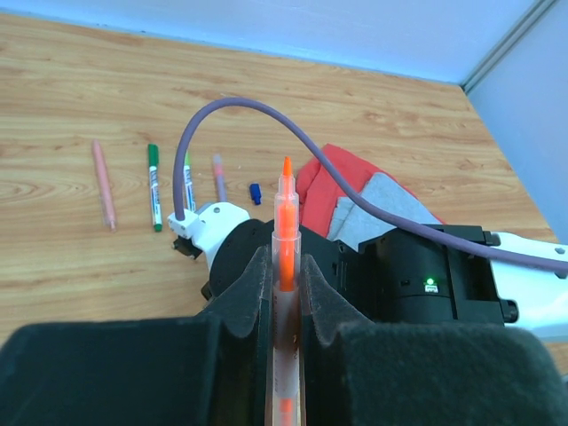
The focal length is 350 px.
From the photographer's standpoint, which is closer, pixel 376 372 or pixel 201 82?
pixel 376 372

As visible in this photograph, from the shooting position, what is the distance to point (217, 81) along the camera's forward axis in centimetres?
63.1

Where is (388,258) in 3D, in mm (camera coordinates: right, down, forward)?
(63, 27, 221)

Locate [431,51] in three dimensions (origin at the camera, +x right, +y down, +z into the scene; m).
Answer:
(0.355, -0.410, 0.857)

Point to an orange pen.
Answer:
[285,213]

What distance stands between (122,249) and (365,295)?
1.040 ft

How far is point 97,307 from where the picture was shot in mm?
380

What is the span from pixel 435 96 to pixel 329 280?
825mm

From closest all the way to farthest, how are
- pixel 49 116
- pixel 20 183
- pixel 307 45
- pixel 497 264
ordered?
1. pixel 497 264
2. pixel 20 183
3. pixel 49 116
4. pixel 307 45

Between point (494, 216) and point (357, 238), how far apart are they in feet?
1.260

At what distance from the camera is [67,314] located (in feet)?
1.205

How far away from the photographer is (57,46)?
546mm

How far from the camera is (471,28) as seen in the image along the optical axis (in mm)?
824

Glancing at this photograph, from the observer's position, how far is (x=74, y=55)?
548 millimetres

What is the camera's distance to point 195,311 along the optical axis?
16.31 inches

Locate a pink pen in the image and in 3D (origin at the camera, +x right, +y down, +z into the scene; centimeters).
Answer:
(104, 184), at (-24.1, -4.2, 44.8)

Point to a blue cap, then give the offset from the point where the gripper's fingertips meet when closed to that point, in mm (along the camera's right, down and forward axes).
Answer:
(255, 193), offset (-50, -53, 371)

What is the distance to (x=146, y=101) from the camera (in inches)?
21.67

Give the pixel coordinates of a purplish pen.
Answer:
[217,177]

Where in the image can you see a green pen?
(154,186)

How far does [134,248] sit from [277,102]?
1.255 ft
